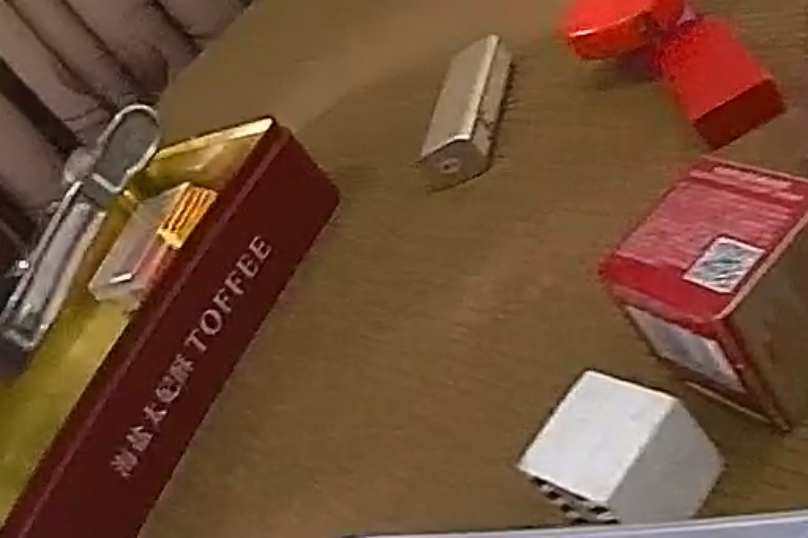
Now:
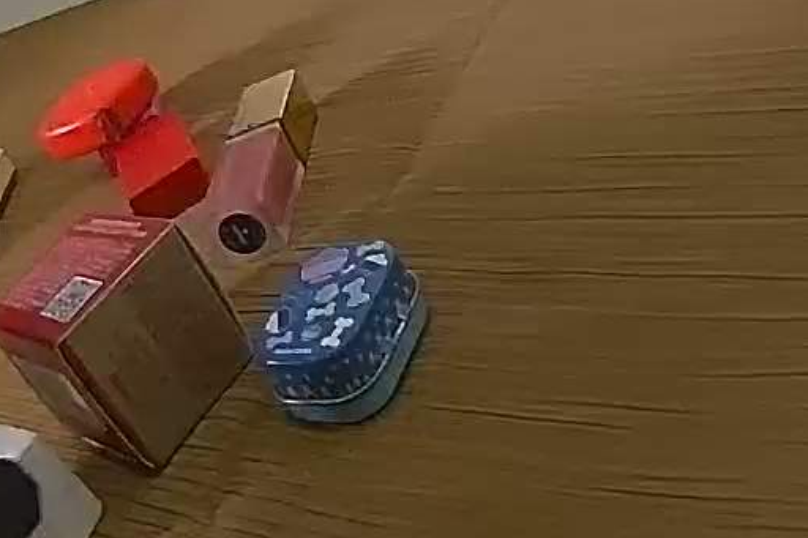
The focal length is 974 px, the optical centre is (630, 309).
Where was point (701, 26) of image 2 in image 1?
out of view
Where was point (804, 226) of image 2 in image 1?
out of view
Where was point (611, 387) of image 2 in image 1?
out of view
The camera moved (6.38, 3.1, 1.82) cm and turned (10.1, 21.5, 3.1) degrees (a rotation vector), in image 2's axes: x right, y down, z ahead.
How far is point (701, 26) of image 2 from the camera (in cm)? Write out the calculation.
In image 1: out of view, so can't triangulate
Depth by eye: about 25.7 cm
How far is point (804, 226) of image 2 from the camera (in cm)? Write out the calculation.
In image 1: out of view, so can't triangulate
Depth by eye: about 19.5 cm
